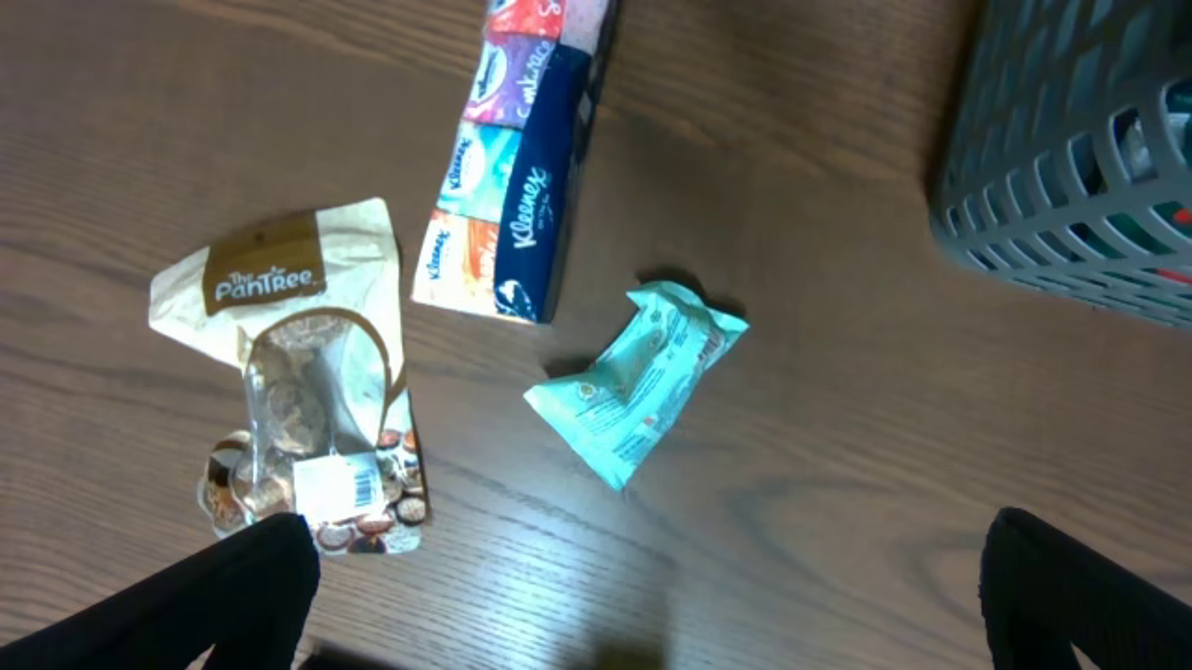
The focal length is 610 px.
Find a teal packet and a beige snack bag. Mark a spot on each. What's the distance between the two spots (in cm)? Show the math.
Teal packet: pixel (609, 406), depth ~ 34.6 cm
Beige snack bag: pixel (280, 300), depth ~ 35.7 cm
Gap across the image ~ 20.4 cm
Depth gap = 35.7 - 34.6 = 1.1 cm
Distance = sqrt(gap across the image**2 + depth gap**2) = sqrt(20.4**2 + 1.1**2) = 20.4 cm
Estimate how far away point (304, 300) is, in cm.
36.1
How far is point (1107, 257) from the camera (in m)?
0.241
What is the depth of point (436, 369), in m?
0.394
